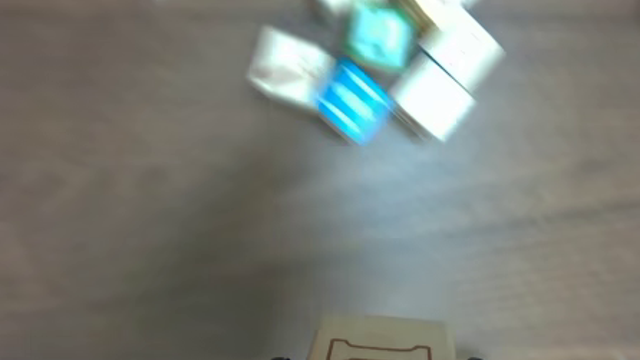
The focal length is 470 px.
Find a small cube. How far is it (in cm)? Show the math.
Position in the image: (356, 105)
Opposite edges: (334, 126), (371, 81)
Size in pixels = √((371 - 334)² + (126 - 81)²) = 58 px
Actual size ≈ 3.1 cm
Distance = focal length · actual size / size in pixels = 470 · 3.1 / 58 = 25.1 cm
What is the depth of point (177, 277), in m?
0.28
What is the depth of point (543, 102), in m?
0.29
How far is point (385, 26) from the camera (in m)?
0.24
